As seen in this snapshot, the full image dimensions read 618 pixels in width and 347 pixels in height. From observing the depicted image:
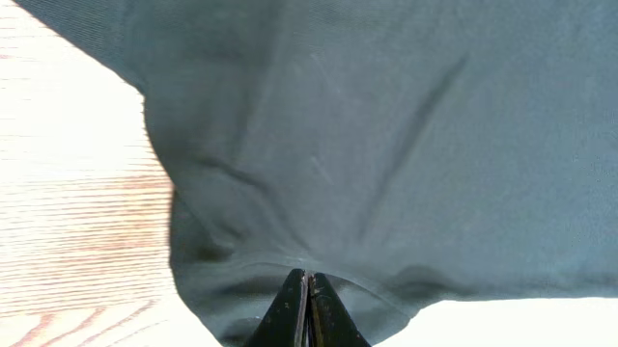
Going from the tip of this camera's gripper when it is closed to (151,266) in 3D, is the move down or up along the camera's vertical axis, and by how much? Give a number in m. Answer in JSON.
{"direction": "down", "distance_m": 0.030}

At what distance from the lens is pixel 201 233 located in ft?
0.71

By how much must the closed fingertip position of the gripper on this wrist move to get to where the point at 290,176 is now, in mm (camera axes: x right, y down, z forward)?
(-13, -32, 129)

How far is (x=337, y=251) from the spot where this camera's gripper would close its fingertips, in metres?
0.15

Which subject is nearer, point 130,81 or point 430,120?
point 130,81

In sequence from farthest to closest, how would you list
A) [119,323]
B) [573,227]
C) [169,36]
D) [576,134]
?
[573,227] → [576,134] → [119,323] → [169,36]

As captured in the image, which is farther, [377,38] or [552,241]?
[552,241]

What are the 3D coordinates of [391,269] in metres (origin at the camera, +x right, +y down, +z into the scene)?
(0.069, 0.080, 0.262)

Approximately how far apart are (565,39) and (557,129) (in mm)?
75

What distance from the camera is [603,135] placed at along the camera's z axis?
28.9 centimetres

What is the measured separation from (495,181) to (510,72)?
0.297ft

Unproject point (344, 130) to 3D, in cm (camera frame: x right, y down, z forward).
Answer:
(2.5, -3.2, 22.7)

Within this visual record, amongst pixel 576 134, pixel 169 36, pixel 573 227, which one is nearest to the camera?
pixel 169 36

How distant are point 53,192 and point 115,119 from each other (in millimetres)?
59

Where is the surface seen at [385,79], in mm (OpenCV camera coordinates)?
(55, -69, 226)

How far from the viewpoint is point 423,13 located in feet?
0.73

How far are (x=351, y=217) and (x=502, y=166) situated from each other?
14.2 cm

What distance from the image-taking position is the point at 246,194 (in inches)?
8.62

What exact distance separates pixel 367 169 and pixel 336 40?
95 mm

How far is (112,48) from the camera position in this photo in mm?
181

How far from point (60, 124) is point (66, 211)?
0.177 feet

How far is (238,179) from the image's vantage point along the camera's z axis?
0.21 metres

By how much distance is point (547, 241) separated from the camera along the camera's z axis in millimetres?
300

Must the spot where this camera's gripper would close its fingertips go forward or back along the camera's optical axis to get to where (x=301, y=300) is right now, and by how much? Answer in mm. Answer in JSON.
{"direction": "back", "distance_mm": 21}

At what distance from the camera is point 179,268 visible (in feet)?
0.72

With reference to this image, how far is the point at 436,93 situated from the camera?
0.24 metres
